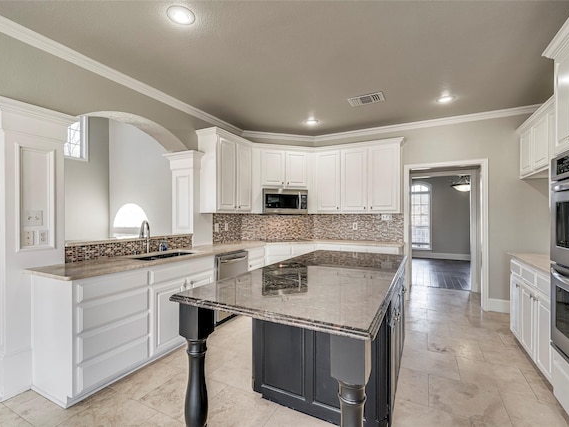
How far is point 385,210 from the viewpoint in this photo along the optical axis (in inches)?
173

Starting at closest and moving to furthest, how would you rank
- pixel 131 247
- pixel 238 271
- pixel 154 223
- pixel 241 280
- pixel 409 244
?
pixel 241 280, pixel 131 247, pixel 238 271, pixel 409 244, pixel 154 223

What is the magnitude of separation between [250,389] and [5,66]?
2.97m

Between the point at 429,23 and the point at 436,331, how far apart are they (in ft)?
9.85

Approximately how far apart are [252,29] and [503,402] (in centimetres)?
322

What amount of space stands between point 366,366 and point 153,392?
1.85 m

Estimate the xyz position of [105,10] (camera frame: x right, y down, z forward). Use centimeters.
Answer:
(-121, -137, 195)

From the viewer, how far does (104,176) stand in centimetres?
644

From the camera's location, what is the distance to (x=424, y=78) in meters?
2.99

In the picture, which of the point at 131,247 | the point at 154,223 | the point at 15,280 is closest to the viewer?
the point at 15,280

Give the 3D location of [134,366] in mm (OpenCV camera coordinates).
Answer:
(-1240, 1262, 2388)

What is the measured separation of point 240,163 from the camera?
14.0 feet

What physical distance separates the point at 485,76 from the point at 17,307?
4.50 metres

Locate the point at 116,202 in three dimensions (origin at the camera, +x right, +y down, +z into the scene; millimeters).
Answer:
(-3719, -243, 6383)

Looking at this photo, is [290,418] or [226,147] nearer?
[290,418]

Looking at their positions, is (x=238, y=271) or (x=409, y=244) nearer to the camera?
(x=238, y=271)

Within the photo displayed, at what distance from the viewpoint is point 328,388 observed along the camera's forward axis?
1.83 meters

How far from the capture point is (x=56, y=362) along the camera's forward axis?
6.59 ft

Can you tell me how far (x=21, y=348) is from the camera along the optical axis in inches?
82.7

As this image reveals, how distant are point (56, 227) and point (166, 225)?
3.41 m

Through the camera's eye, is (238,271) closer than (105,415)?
No

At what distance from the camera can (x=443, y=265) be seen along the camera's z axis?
25.7ft

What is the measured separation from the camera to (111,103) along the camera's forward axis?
2768 mm
